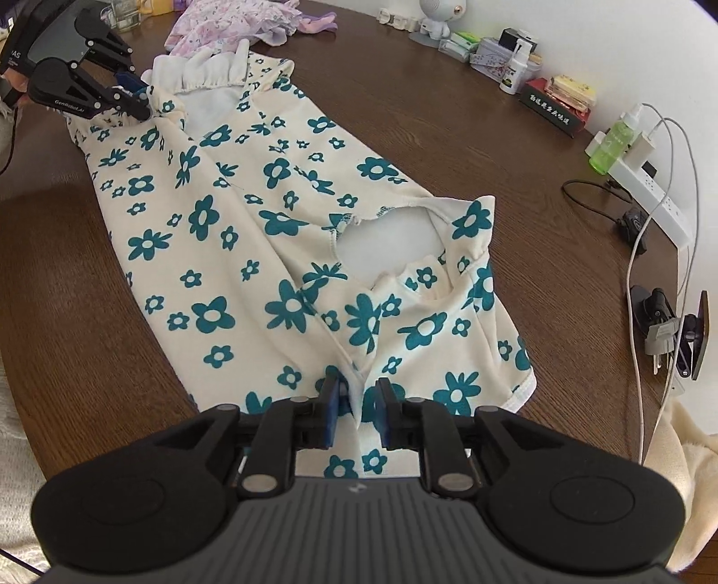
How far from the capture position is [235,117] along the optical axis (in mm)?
271

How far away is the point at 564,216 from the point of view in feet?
0.95

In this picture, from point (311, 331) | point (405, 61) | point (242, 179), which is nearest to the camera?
point (311, 331)

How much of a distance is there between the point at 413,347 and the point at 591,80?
1.815 ft

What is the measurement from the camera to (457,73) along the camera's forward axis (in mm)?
415

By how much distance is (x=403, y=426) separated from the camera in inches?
3.62

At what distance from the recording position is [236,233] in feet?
0.64

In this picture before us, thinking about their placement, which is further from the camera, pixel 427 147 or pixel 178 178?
pixel 427 147

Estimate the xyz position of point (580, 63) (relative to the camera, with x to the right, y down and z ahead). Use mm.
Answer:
(362, -397, 352)

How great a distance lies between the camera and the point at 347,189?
24.7cm

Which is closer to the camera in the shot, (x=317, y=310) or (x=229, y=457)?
(x=229, y=457)

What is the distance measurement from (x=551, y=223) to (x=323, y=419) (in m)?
0.29

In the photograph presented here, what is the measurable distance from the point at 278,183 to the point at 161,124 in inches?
5.74

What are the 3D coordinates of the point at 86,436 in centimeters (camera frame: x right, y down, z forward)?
(-17.1, 8.2, 14.5)

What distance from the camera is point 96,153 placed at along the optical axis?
241 mm

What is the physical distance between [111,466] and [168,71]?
47.3cm

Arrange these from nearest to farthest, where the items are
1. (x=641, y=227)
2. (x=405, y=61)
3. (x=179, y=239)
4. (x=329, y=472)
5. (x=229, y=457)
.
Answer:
1. (x=229, y=457)
2. (x=329, y=472)
3. (x=179, y=239)
4. (x=641, y=227)
5. (x=405, y=61)

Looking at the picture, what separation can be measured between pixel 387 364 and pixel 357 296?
43 millimetres

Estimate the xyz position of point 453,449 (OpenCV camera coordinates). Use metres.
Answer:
(0.021, 0.032, 0.068)

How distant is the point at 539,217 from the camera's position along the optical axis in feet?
0.92

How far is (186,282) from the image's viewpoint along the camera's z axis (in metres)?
0.19

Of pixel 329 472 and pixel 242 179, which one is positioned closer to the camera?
pixel 329 472

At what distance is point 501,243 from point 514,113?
0.27 m
